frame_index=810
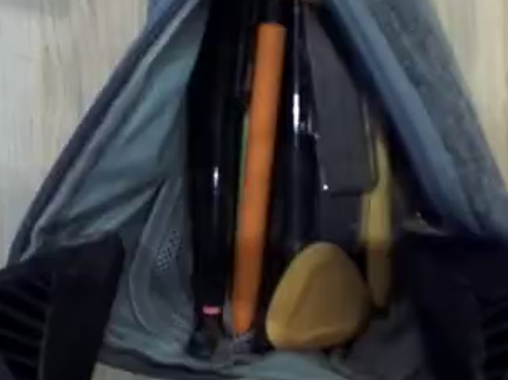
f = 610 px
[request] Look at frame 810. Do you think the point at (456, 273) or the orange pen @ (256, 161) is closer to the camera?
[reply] The point at (456, 273) is closer.
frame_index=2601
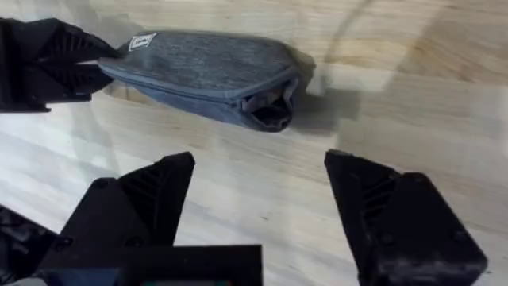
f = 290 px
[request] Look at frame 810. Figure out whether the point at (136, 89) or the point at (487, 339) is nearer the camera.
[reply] The nearer one is the point at (487, 339).
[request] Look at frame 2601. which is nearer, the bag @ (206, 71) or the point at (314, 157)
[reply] It's the bag @ (206, 71).
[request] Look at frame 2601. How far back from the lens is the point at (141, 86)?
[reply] The point at (141, 86) sits about 29.2 centimetres away.
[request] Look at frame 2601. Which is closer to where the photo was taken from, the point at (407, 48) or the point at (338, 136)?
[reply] That would be the point at (407, 48).
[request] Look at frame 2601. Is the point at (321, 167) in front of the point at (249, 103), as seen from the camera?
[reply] no
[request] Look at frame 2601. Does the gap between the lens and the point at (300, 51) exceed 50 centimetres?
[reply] no
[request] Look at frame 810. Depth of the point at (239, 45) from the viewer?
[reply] The point at (239, 45) sits about 21.7 centimetres away.
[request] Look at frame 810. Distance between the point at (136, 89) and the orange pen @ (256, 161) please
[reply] 4.7 centimetres or so.
